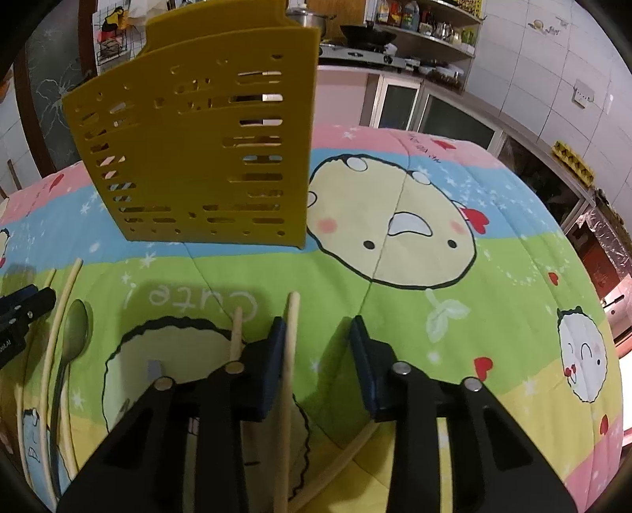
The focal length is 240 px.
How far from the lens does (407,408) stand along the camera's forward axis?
57 mm

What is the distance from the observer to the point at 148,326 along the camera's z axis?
0.368 ft

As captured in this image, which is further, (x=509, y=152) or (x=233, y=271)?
(x=509, y=152)

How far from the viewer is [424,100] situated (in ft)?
3.539

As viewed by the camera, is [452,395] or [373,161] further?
[373,161]

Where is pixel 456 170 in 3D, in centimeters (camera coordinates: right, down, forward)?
(16.0, -10.3, 23.4)

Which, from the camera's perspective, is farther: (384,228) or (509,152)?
(509,152)

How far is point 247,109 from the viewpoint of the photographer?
9.0cm

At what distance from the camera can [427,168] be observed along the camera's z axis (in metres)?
0.226

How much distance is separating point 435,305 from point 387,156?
0.164m

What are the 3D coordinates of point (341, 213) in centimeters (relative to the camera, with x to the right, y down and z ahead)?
(1.8, -3.4, 17.7)

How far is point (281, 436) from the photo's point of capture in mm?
89

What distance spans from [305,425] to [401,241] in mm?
129

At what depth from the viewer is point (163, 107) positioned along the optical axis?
0.082 metres

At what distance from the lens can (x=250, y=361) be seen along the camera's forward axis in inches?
3.16

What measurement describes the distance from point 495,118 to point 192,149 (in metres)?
1.263

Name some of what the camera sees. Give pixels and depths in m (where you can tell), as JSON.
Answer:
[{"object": "yellow slotted utensil holder", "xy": [198, 150], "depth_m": 0.104}, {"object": "cartoon-print quilt", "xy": [454, 316], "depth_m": 0.128}, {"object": "spoon", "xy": [75, 332]}, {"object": "wooden chopstick", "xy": [290, 355], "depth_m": 0.113}]
